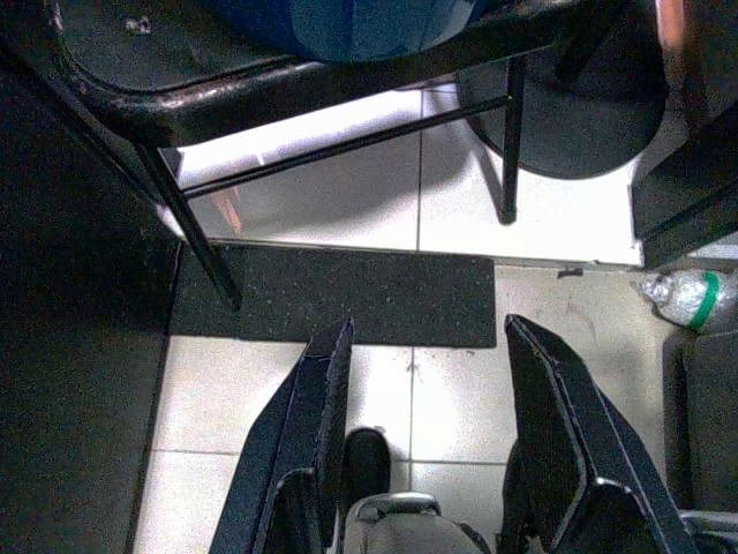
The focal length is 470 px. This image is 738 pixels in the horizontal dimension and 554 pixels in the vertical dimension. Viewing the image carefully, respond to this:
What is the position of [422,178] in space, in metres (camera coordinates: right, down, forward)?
(0.070, -0.145, 0.699)

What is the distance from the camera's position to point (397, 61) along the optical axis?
322 millimetres

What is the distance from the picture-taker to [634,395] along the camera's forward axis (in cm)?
66.6

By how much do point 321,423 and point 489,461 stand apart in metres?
0.624

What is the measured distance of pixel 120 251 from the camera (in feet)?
1.672

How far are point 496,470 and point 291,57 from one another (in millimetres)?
566

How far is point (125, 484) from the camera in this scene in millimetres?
554

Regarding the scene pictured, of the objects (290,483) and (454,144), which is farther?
(454,144)

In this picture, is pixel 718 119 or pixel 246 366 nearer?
pixel 718 119

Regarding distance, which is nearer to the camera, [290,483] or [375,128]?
[290,483]

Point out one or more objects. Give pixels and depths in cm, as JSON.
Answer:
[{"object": "black mat", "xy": [334, 298], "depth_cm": 65.2}, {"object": "chair", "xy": [287, 87], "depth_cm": 30.2}]

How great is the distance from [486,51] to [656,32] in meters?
0.589

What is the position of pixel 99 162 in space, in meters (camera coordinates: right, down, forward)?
(-0.274, -0.113, 0.461)

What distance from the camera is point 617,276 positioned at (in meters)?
0.709

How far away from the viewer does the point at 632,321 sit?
693 mm

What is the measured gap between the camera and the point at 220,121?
302 millimetres

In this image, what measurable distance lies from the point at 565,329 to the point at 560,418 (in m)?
0.661

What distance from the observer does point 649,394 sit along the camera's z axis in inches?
26.22
